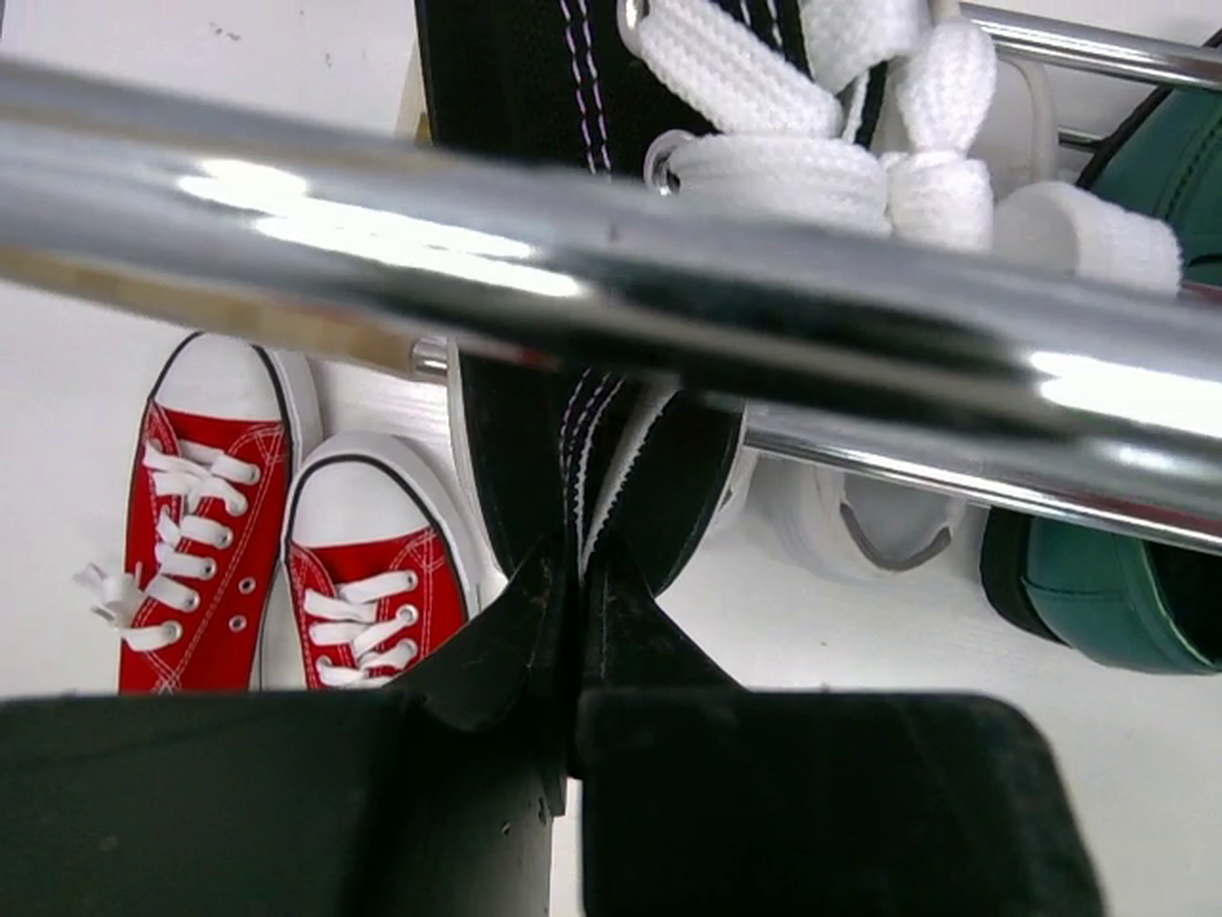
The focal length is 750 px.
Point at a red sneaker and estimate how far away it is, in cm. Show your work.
Position in the image: (231, 411)
Edge pixels: (131, 500), (278, 542)
Size in pixels = √((278 - 131)² + (542 - 500)²) = 153 px
True size ≈ 7.8 cm
Depth = focal length × true size / size in pixels = 750 × 7.8 / 153 = 38.2 cm
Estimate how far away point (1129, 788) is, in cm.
37.5
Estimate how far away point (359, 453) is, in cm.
35.0
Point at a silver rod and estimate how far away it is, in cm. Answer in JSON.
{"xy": [1121, 56], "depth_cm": 20.7}
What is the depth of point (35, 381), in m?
0.406
